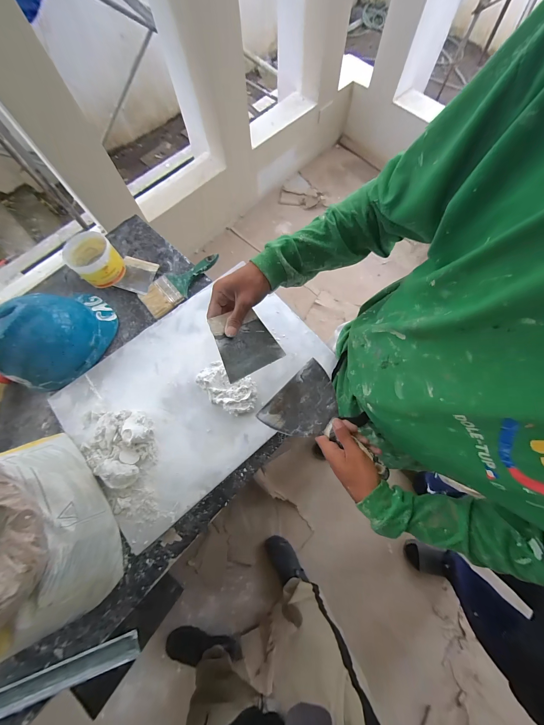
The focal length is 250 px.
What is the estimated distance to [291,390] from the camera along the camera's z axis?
17.19 inches

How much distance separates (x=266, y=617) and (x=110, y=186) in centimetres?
202.9

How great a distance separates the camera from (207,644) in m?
1.065

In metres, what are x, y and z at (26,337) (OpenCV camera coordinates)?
(-0.502, -0.050, 0.517)

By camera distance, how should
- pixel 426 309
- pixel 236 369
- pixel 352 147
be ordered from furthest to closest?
pixel 352 147
pixel 236 369
pixel 426 309

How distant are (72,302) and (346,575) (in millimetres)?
1489

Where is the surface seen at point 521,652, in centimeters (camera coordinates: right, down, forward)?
(52.4, 60.9, 53.1)

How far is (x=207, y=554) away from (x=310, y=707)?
96.5 cm

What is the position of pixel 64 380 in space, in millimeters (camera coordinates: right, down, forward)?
(-499, 43, 608)

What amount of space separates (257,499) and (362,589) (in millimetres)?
601

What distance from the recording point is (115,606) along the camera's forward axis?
495mm

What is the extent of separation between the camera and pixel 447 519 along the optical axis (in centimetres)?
32.7

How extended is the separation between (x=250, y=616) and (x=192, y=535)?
0.954 m

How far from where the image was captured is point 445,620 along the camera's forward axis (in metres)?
1.100

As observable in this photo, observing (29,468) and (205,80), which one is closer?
(29,468)

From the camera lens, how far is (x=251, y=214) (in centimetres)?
171.6

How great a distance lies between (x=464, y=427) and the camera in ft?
0.866

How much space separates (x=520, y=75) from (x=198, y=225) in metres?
1.653

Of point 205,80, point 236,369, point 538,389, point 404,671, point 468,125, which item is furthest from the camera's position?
point 205,80

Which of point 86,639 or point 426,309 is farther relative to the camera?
point 86,639

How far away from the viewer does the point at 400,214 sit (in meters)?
0.316

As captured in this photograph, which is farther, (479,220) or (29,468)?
(29,468)

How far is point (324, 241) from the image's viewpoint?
1.202 ft
